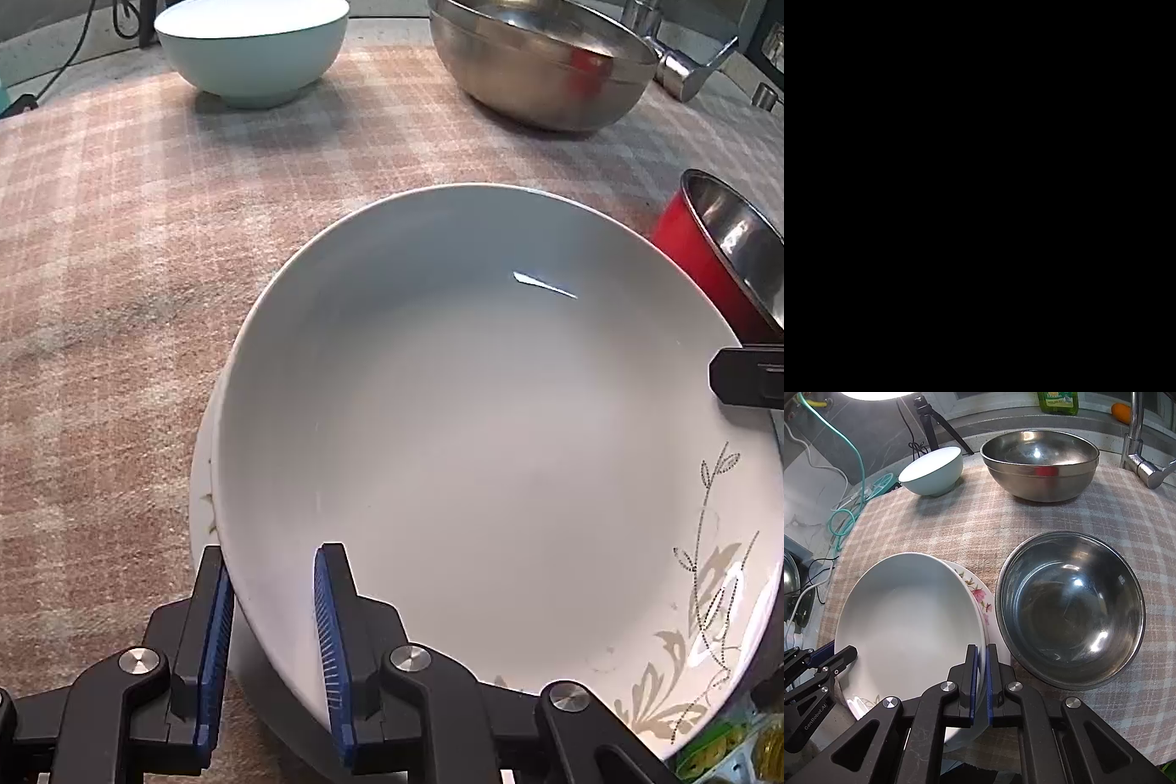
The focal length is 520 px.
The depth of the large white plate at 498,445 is 15.9 cm.
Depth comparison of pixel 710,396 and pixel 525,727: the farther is pixel 710,396.
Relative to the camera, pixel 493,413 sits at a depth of 16.3 cm.
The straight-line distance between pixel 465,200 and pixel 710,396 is 10.8 cm.
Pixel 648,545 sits 15.0 cm from the camera.
